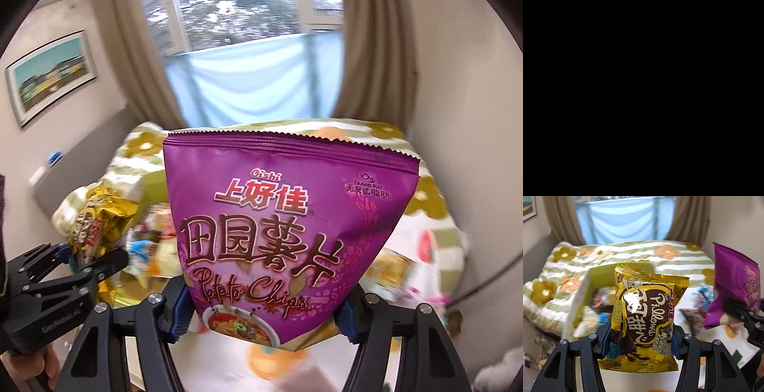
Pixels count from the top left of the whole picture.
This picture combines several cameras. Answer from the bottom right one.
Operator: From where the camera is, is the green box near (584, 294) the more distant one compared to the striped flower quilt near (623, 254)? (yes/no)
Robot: no
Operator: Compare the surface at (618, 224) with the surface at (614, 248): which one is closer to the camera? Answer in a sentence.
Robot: From the camera's viewpoint, the closer of the surface at (618, 224) and the surface at (614, 248) is the surface at (614, 248).
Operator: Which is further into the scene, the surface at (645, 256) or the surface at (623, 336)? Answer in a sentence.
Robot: Of the surface at (645, 256) and the surface at (623, 336), the more distant from the viewpoint is the surface at (645, 256).
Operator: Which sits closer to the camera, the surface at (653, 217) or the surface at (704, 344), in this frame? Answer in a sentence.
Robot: In the comparison between the surface at (653, 217) and the surface at (704, 344), the closer to the camera is the surface at (704, 344).
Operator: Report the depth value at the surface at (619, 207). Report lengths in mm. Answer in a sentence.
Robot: The surface at (619, 207) is at a depth of 965 mm.
